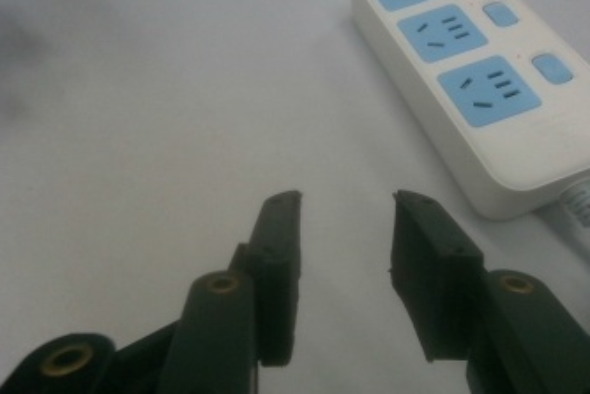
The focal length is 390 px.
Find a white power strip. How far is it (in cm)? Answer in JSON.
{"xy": [506, 98], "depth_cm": 16.7}
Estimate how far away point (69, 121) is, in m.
0.226
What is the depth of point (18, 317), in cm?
17.2
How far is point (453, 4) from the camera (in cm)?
19.9
